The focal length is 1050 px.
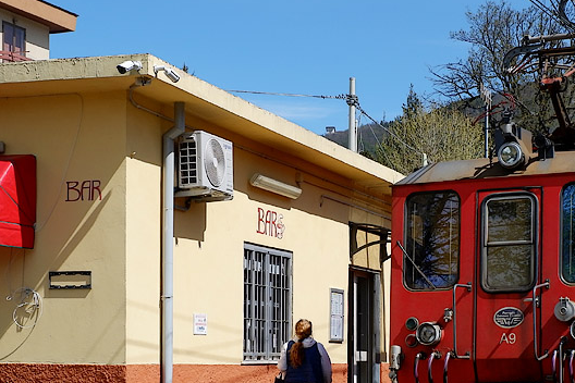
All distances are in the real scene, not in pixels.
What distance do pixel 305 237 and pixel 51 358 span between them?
449cm

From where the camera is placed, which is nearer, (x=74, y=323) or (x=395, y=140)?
(x=74, y=323)

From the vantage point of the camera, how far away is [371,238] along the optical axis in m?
16.2

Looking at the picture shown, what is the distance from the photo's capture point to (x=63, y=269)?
10.4 m

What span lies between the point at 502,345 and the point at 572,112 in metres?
28.0

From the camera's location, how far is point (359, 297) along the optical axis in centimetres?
1619

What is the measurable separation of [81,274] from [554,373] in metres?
4.58

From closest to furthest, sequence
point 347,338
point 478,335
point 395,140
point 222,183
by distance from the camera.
1. point 478,335
2. point 222,183
3. point 347,338
4. point 395,140

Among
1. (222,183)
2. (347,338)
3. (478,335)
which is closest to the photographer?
(478,335)

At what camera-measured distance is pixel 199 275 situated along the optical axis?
11.3 meters

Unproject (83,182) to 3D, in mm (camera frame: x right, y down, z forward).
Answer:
(-1948, -80, 10351)

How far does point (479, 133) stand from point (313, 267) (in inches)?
994

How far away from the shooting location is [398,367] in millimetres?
9578

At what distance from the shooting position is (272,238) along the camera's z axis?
510 inches

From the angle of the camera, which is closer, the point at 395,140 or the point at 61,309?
the point at 61,309

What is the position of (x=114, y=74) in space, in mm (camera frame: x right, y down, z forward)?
(-1537, -1043, 9723)

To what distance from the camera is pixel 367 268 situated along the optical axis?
15930 mm

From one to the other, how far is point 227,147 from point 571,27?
4411 millimetres

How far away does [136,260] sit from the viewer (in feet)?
33.6

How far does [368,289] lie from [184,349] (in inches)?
230

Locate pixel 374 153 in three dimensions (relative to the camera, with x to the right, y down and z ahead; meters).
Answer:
(3.74, -1.62, 45.38)

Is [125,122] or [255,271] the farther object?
[255,271]

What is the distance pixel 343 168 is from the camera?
14493 mm
